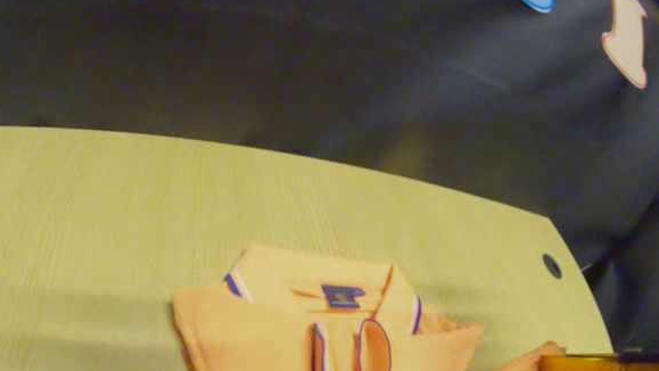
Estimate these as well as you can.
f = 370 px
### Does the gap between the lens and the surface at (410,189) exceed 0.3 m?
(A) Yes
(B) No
A

